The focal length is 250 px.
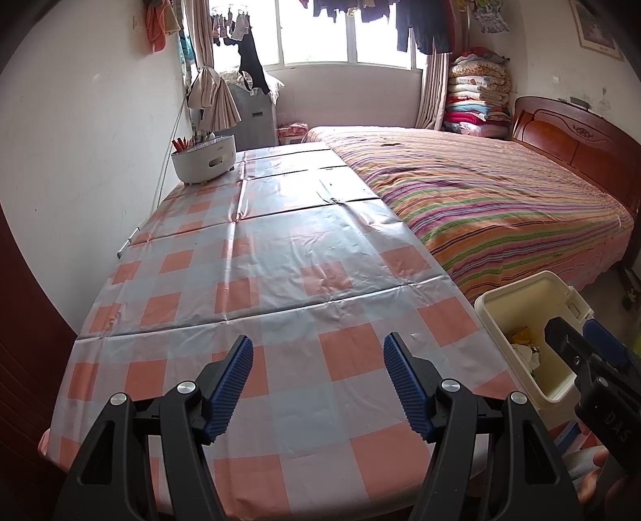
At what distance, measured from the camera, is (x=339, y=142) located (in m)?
1.026

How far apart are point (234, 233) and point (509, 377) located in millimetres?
451

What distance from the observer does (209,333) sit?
0.251m

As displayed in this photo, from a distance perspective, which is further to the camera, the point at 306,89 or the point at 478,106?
the point at 306,89

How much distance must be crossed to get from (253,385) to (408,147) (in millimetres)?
998

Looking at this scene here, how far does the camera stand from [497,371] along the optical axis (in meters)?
0.185

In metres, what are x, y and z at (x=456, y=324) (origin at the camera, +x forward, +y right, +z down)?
(0.239, 0.149, 0.069)

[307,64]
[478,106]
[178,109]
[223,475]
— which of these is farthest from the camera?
[307,64]

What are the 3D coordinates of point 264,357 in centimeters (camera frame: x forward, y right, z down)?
(22.6, -5.5, 9.4)

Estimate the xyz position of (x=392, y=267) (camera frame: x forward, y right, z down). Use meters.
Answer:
(0.326, 0.097, 0.009)

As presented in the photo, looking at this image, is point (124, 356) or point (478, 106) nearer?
point (124, 356)

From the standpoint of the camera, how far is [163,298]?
0.296 m

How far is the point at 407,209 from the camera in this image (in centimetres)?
48.2

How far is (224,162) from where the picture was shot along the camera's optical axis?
70.7cm

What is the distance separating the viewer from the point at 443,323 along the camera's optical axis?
243 mm

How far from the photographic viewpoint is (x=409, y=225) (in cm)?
45.0

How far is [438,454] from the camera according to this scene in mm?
44

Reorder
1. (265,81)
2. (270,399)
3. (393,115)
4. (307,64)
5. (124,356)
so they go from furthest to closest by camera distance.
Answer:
(393,115)
(307,64)
(265,81)
(124,356)
(270,399)

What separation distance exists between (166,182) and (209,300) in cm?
104.8

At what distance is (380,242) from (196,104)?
1664 millimetres

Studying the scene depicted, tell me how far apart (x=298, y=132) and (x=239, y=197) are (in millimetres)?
1960

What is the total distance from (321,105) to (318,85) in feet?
0.758

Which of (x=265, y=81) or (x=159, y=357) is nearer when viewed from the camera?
(x=159, y=357)
